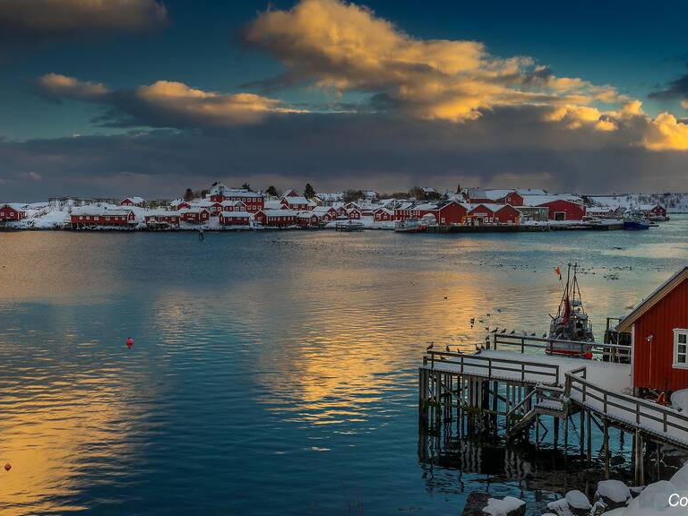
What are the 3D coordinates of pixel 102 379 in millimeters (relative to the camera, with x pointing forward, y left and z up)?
(37737, 12818, -6462)

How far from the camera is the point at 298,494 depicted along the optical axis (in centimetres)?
2359

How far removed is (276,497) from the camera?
2329 centimetres

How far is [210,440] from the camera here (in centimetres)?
2831

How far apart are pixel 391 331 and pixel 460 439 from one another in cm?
2116

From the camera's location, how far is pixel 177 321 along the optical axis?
55.3m

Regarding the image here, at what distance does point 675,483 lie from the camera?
1687cm

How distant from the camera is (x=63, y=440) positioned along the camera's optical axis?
93.0 ft

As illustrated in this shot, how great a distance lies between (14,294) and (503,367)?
193 feet

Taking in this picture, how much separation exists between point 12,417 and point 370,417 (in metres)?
15.7

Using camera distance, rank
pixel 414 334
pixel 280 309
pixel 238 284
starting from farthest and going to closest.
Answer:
pixel 238 284, pixel 280 309, pixel 414 334

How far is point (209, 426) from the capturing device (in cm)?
2988

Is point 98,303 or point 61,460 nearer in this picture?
point 61,460

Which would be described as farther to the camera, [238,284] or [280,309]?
[238,284]

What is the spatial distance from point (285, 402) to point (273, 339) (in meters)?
14.7

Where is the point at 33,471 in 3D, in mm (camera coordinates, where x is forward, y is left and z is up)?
(25384, 11035, -7613)

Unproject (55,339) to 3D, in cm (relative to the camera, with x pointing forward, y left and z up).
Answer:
(4839, 1955, -558)

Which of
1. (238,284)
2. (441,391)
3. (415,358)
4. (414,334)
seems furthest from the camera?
(238,284)

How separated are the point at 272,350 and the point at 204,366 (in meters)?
5.39

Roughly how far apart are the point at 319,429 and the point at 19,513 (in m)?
11.6

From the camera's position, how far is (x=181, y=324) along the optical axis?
5370 cm

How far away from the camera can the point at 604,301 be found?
64376 mm
